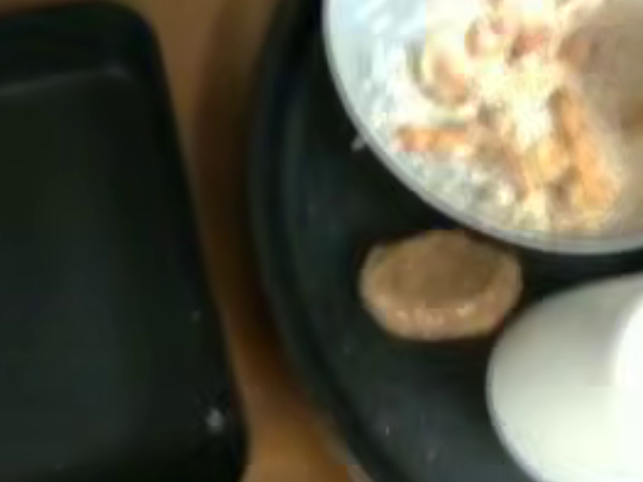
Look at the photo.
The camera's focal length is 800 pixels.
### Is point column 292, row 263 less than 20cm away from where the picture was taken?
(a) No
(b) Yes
a

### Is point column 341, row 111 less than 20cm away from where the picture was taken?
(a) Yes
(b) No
b

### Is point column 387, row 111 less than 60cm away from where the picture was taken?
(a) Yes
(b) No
a

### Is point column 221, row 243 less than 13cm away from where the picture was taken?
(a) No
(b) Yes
a

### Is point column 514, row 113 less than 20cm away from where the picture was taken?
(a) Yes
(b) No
b

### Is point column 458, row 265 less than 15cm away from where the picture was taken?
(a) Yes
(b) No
b

